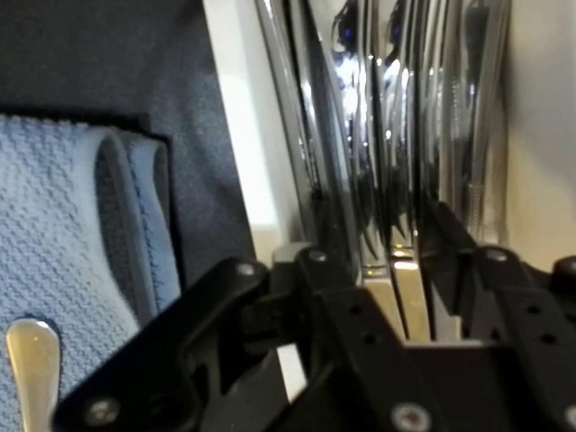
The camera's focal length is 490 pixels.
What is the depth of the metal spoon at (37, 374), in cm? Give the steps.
Physical span ≈ 1.9 cm
Edges: (14, 379), (59, 370)
Span in the image = √((59 - 14)² + (379 - 370)²) = 46 px
Distance = focal length × physical span / span in the image = 490 × 1.9 / 46 = 20.2 cm
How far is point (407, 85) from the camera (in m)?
0.167
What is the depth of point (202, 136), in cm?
18.3
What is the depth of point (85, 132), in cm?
15.6
